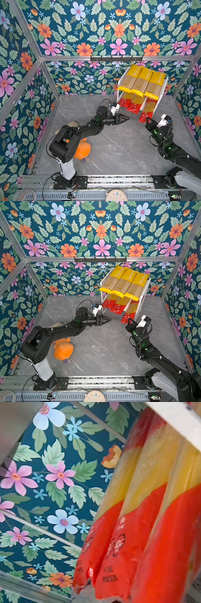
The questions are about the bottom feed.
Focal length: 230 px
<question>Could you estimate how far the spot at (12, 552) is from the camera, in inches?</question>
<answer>32.2 inches</answer>
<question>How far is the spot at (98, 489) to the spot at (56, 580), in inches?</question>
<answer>16.7 inches</answer>
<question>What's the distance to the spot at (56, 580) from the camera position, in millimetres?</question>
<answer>884 millimetres</answer>
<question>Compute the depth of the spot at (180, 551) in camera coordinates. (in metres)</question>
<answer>0.085 metres</answer>
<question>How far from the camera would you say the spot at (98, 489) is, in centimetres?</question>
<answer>61.9 centimetres</answer>
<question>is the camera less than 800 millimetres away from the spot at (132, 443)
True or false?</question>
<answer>true</answer>
